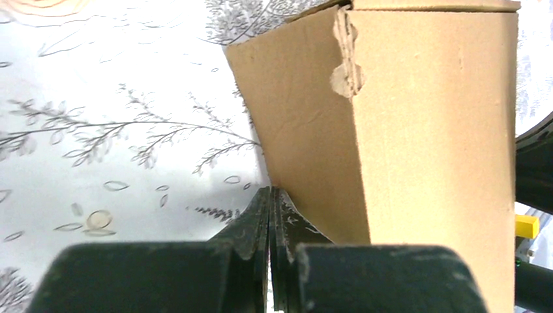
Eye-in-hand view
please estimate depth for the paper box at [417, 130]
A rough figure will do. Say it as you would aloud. one hundred twenty-six millimetres
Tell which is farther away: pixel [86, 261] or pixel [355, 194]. pixel [355, 194]
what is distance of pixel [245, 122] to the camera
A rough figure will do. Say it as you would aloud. one hundred forty-three millimetres
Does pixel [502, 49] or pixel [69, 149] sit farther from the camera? pixel [502, 49]
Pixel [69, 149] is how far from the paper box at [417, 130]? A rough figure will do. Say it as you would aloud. one hundred forty-one millimetres
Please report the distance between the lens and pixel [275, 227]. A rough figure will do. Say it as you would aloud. ninety millimetres
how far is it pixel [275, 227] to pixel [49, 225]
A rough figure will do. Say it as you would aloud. eighty-one millimetres
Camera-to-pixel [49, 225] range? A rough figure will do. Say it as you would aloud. ninety-nine millimetres
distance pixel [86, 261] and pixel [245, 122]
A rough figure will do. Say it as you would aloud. one hundred fifteen millimetres
